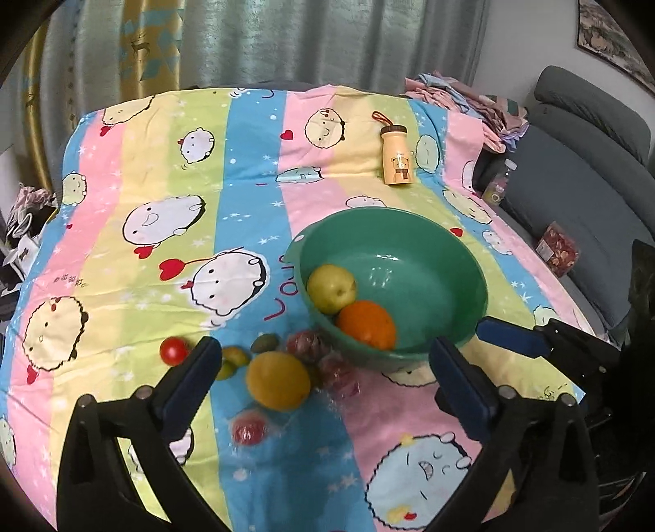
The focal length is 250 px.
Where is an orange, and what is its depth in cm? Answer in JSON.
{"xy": [367, 322], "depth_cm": 22.6}
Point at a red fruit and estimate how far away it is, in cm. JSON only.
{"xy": [174, 350], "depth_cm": 20.5}
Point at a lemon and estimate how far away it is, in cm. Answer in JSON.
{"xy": [278, 383], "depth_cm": 18.5}
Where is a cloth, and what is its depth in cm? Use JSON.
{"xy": [199, 178], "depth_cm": 46.1}
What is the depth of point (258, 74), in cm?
68.6
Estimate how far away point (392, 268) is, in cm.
34.2
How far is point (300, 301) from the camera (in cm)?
29.6
